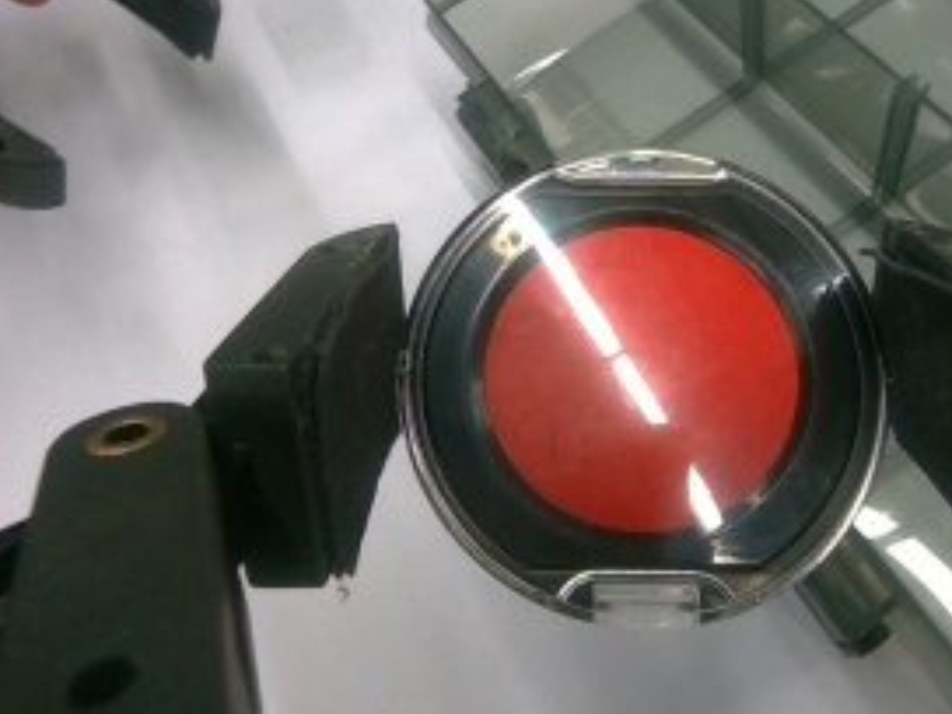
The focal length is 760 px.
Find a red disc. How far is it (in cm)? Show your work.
Position in the image: (642, 362)
Opposite edges: (484, 378), (799, 378)
Size in the image = 799 - 484 = 315 px
Actual size ~ 3.7 cm
Distance = focal length * actual size / size in the image = 760 * 3.7 / 315 = 8.9 cm
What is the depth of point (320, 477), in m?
0.07
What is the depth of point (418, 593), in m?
0.17
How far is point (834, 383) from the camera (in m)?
0.09
